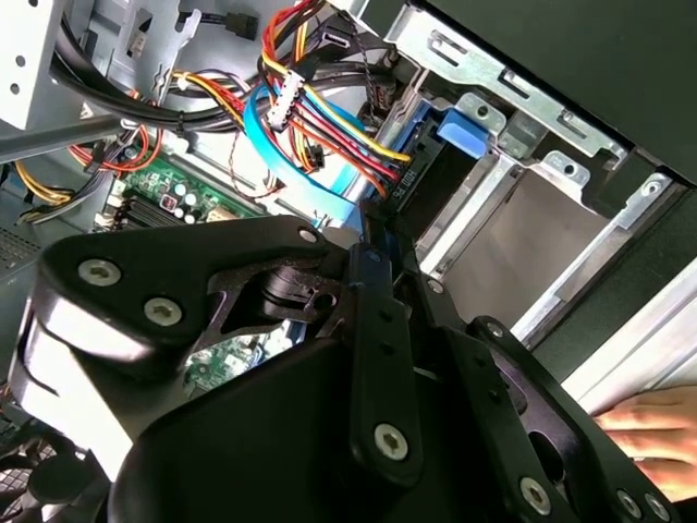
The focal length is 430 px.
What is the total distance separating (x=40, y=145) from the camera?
21.4 cm

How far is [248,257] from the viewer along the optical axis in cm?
9.6

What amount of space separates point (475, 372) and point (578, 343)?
0.09 meters

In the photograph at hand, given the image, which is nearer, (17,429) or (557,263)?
(557,263)

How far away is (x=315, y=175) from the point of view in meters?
0.30

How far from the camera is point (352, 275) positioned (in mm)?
111

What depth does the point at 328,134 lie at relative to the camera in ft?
0.49

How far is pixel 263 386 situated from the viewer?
7.4cm

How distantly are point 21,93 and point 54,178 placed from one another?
8.37 inches

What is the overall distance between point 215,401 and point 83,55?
7.68 inches

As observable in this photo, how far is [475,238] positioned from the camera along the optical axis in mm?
317

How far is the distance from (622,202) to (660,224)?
1.3 centimetres

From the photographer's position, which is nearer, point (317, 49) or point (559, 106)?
point (559, 106)

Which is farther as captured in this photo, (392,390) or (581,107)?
(581,107)

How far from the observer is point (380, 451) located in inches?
2.49

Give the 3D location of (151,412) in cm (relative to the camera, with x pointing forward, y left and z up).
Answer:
(6.7, 3.0, -2.4)

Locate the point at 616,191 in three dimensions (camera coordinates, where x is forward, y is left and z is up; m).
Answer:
(0.138, -0.087, 0.022)
